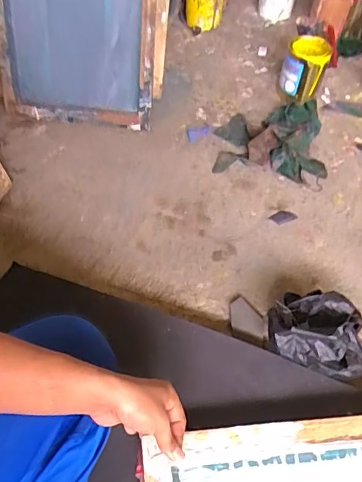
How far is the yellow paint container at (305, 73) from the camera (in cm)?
119.9
